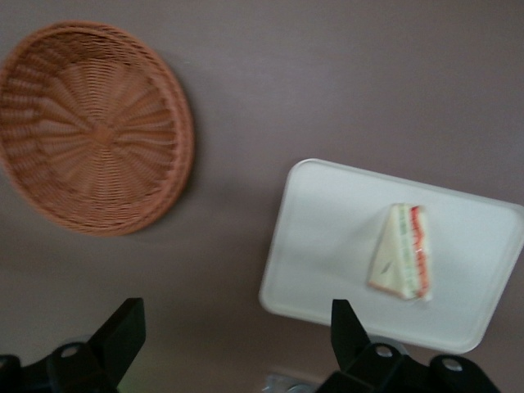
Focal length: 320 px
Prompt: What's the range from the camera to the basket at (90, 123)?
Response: 18.8 in

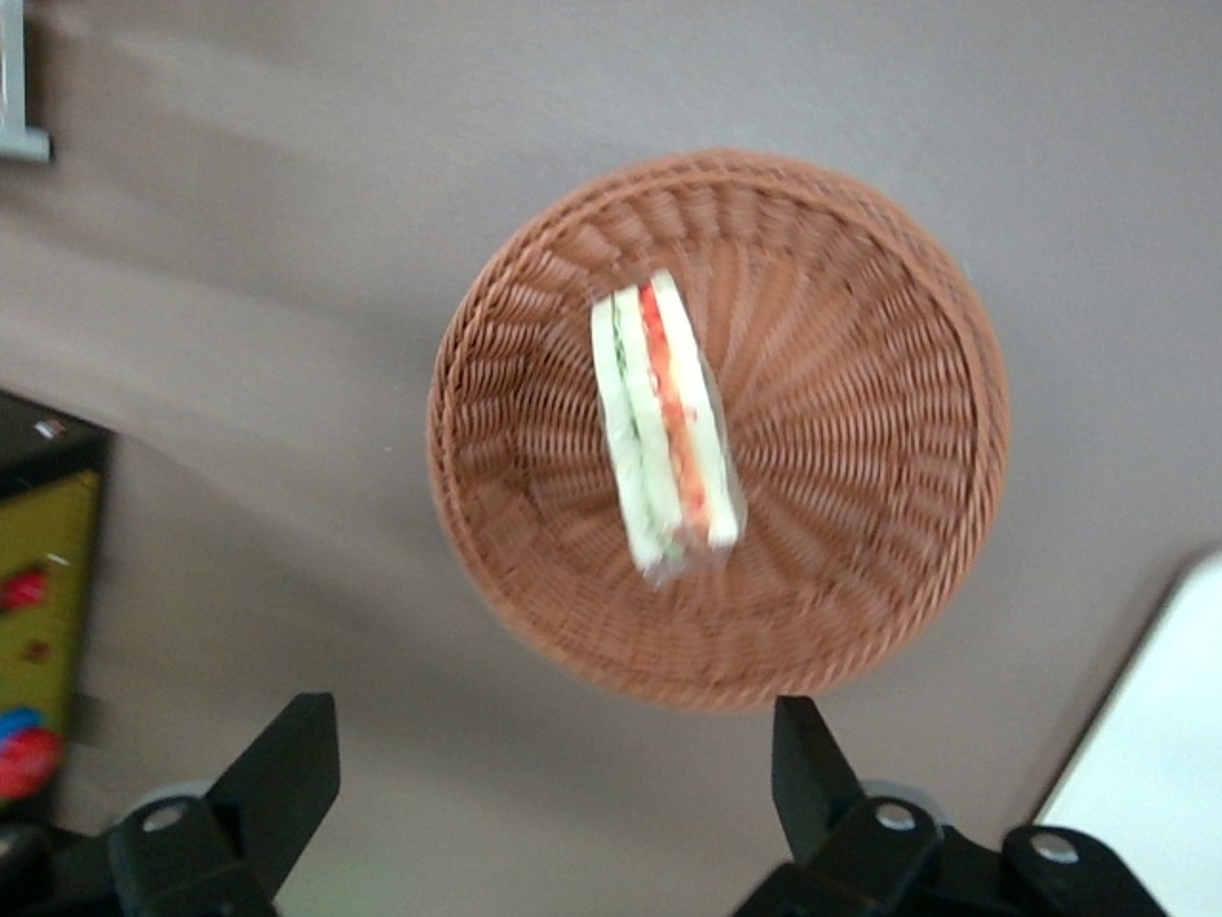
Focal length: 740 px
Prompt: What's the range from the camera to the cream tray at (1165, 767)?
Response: 18.2 in

